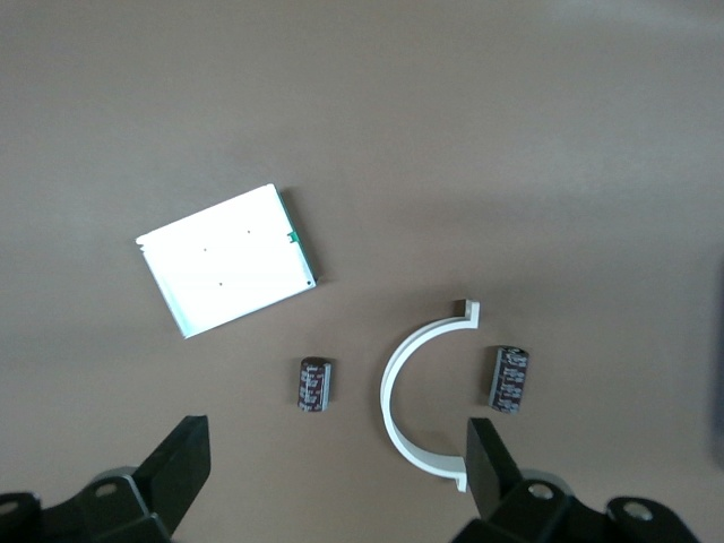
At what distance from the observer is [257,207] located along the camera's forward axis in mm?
381

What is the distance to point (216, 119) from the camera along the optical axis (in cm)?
40.7

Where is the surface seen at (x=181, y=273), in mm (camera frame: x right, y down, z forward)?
(-163, -3, 386)

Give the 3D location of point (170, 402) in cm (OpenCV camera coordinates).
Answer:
(-19.9, 12.8, 44.4)

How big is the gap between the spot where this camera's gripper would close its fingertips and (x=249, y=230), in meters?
0.26

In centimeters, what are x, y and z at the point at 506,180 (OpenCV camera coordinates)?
(13.8, -9.4, 42.9)

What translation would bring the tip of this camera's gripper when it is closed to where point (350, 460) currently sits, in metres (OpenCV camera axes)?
(-0.006, 0.134, 0.300)

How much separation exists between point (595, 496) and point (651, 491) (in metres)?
0.06

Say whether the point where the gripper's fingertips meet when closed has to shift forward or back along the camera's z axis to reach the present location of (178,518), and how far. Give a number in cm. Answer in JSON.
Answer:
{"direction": "back", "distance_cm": 3.5}

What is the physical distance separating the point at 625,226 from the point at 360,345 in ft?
0.97

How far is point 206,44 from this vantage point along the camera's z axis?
0.40 m

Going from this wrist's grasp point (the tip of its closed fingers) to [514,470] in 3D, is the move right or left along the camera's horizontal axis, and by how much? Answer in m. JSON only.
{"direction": "right", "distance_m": 0.050}

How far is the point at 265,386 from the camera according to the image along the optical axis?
44.7 centimetres

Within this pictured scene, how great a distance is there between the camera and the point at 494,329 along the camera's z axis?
0.45m

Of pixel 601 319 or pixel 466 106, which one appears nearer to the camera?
pixel 466 106

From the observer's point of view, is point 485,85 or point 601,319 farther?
point 601,319

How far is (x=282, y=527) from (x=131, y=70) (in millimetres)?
482

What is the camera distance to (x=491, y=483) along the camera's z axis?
0.12 m

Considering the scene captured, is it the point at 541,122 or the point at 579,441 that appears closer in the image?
the point at 541,122

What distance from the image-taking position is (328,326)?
44.1cm

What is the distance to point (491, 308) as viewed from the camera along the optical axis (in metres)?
0.45

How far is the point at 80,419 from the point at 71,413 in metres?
0.01

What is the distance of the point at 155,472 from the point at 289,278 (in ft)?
0.92

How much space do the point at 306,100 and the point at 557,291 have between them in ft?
1.02

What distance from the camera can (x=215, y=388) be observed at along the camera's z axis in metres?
0.45
